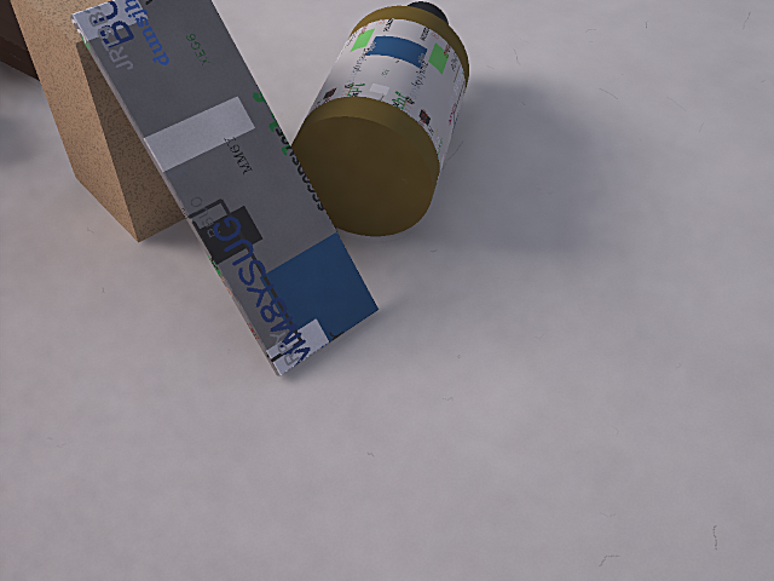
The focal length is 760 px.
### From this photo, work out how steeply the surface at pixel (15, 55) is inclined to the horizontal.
~90°

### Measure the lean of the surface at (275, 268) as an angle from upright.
~45°

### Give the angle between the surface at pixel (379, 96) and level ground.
~7°

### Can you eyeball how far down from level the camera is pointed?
~48°

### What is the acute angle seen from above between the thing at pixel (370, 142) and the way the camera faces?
~13°

